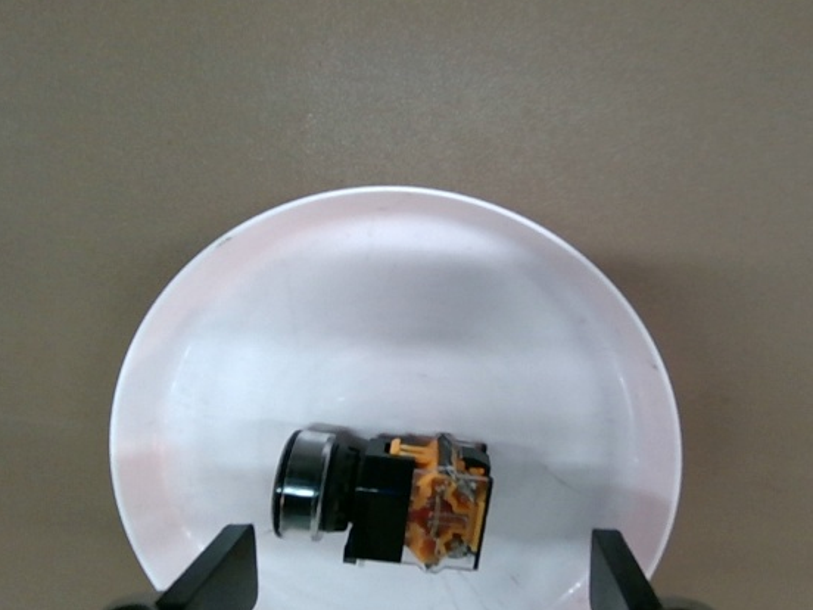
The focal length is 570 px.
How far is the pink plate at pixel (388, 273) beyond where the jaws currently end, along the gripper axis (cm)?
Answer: 3.1 cm
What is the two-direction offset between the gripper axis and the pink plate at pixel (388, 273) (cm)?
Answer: left: 1.4 cm, then up: 7.7 cm
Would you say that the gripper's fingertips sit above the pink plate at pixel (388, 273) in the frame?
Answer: no
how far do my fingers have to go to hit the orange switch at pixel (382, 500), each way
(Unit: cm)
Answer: left: 1.5 cm, then up: 0.8 cm, then forward: 1.1 cm
